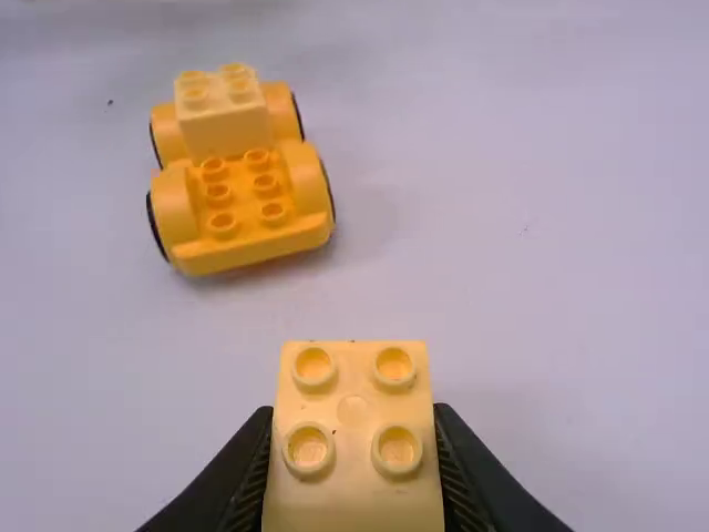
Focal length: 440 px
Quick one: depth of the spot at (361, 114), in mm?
Around 227 mm.

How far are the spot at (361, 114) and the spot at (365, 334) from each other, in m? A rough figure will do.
The distance is about 0.13 m.

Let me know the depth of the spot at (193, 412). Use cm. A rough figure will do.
Close to 12 cm.

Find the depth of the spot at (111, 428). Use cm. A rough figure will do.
12 cm, roughly.

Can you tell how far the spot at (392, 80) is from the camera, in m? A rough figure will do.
Close to 0.25 m.

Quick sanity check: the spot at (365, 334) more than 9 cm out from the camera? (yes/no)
yes

